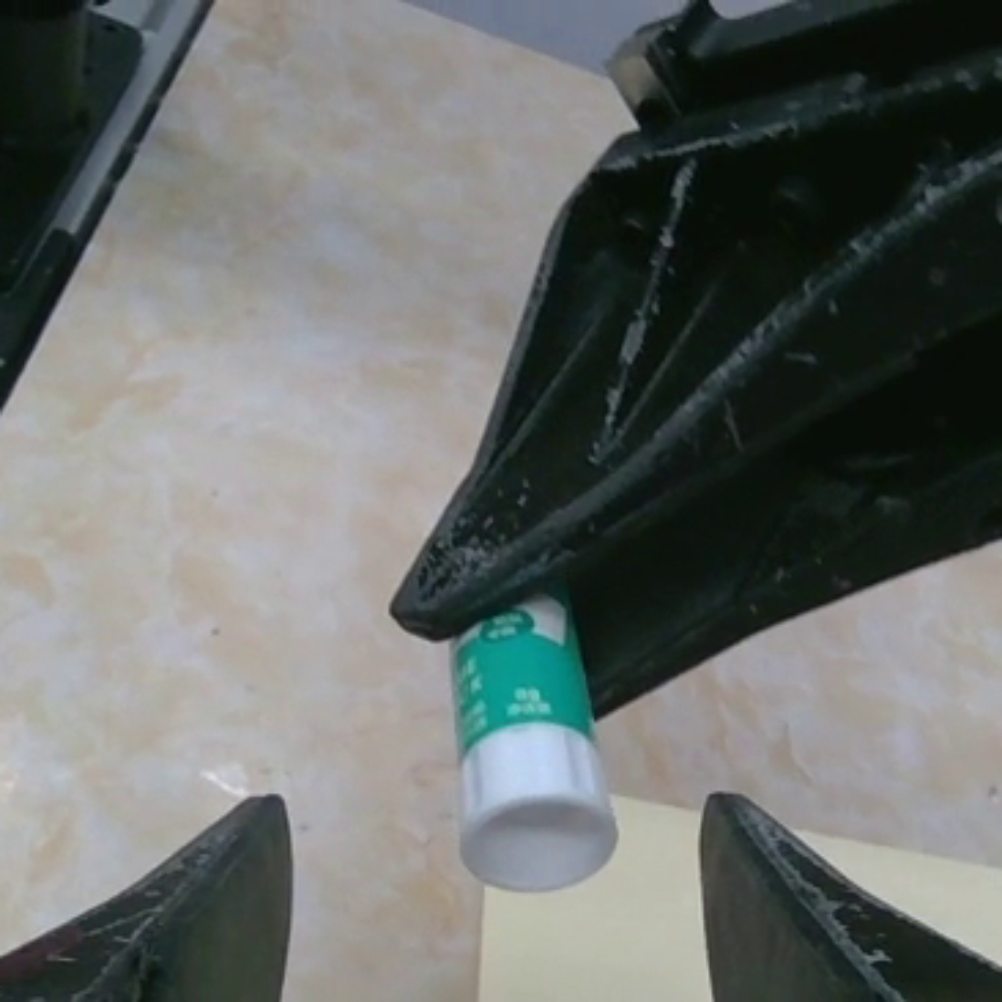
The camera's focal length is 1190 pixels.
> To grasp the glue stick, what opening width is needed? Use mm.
17
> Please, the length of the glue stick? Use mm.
38
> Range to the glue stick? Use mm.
146
